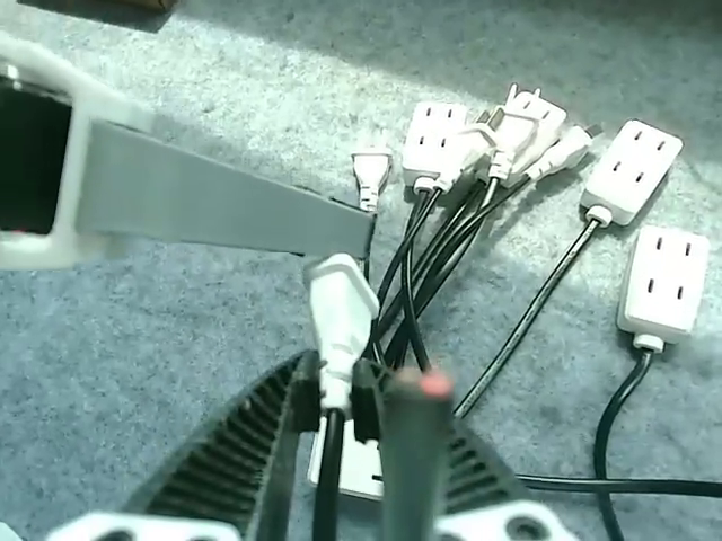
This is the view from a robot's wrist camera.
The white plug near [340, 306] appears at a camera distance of 0.136 m.
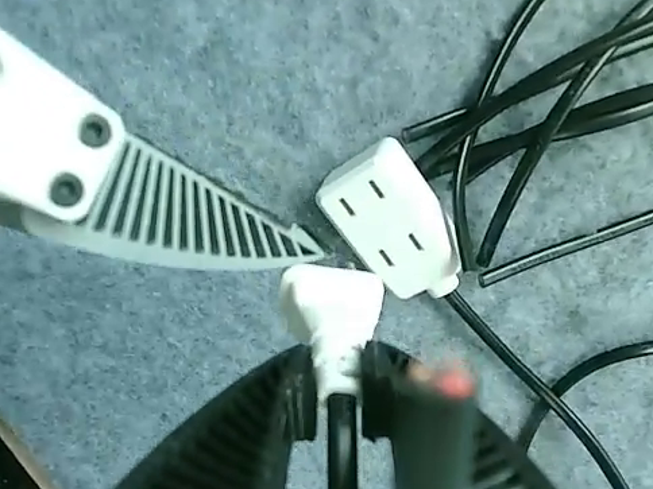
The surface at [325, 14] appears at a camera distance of 0.200 m.
